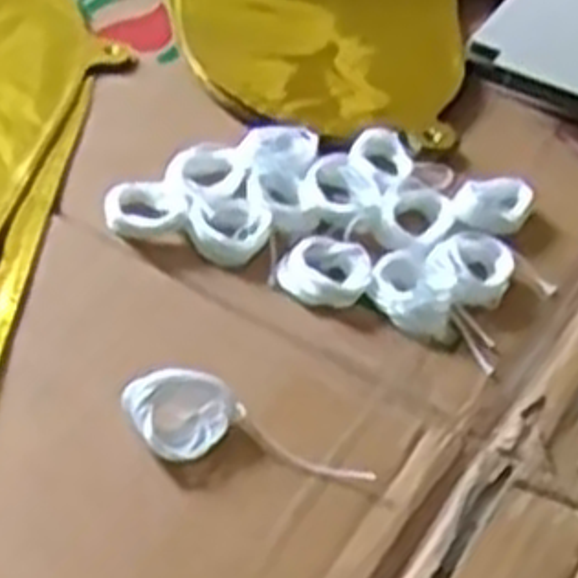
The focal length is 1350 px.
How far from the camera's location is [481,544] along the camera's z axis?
1.297 ft

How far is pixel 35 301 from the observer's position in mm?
437

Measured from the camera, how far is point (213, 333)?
1.431ft

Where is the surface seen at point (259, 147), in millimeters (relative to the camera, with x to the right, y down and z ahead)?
(-11, -52, 501)

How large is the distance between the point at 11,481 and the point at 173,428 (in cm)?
5.1

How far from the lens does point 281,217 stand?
476 mm

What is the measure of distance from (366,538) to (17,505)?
101mm

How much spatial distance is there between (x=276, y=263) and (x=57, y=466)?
119 millimetres

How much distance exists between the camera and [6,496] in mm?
377

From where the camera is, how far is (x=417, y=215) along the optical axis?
0.494m

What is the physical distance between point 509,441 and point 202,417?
0.098 meters

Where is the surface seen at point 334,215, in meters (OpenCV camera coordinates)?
(0.016, -0.026, 0.479)

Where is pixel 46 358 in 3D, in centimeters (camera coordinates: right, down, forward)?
(-7.6, 2.2, 41.7)

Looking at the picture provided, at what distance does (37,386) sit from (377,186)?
6.15 inches

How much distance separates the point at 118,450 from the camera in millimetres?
395

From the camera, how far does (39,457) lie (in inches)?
15.27

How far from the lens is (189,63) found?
0.555m

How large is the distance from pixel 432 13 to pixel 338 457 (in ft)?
1.002
